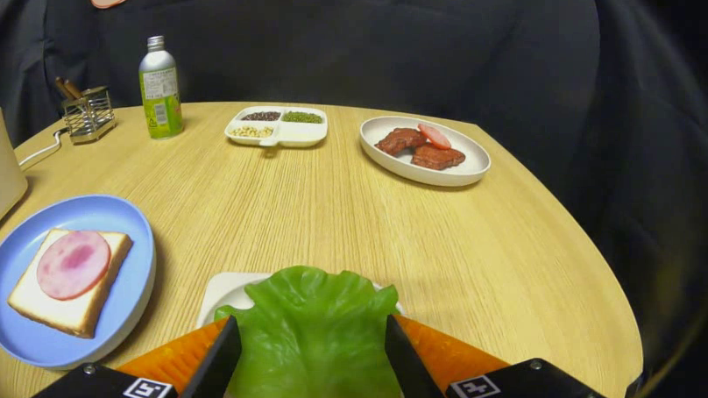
Determine whether pixel (401, 104) or pixel (302, 370) is closer to the camera.
Options: pixel (401, 104) | pixel (302, 370)
pixel (302, 370)
Please report the distance between the lens and pixel (496, 117).
Options: 0.458 m | 0.683 m
0.683 m
Pick the nearer of pixel (499, 134) and pixel (350, 31).
Options: pixel (350, 31) | pixel (499, 134)
pixel (350, 31)
Which one is more distant from the lens: pixel (415, 92) or pixel (327, 172)?
Options: pixel (415, 92) | pixel (327, 172)
pixel (415, 92)
How far is pixel (499, 134) away from pixel (496, 117)?
Options: 0.107 m | 0.055 m
0.055 m
